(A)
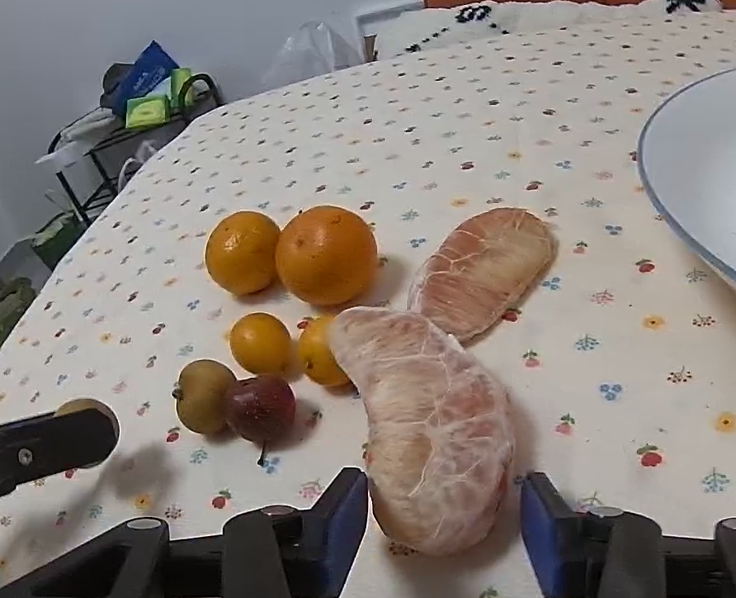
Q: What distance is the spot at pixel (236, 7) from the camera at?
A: 1.717 m
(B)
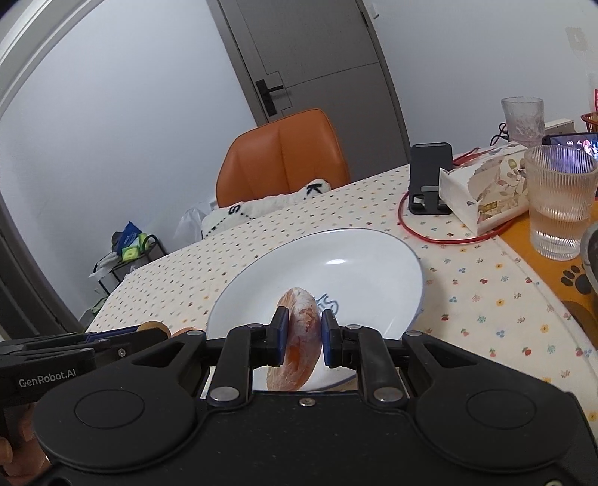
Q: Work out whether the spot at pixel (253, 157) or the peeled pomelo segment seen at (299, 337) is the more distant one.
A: the spot at pixel (253, 157)
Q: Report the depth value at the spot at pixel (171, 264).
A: 0.538 m
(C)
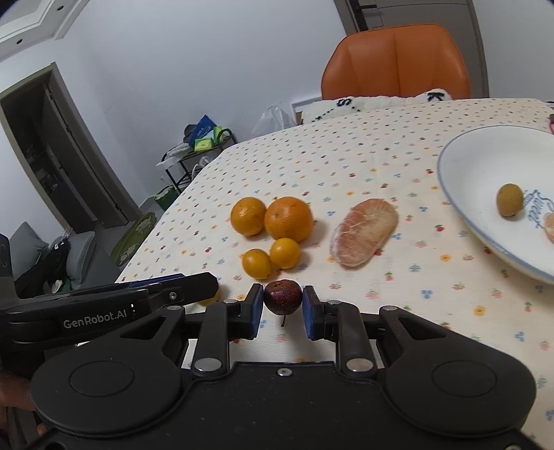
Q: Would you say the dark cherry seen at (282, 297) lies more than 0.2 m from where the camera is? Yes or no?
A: no
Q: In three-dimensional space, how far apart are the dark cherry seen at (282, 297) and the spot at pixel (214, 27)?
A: 1.888 m
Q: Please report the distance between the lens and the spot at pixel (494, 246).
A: 0.109 m
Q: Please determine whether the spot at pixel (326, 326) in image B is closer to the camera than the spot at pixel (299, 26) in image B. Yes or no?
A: yes
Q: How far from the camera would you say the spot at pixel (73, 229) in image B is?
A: 1.763 m
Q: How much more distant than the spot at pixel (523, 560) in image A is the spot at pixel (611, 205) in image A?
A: 0.106 m
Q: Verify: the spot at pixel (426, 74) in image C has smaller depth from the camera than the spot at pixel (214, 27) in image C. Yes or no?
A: yes
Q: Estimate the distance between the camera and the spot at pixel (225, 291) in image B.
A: 0.295 m
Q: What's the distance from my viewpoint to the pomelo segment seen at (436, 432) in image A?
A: 0.140 m
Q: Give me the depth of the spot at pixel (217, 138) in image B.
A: 1.601 m
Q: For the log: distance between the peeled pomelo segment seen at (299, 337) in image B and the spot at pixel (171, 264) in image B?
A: 0.502 m
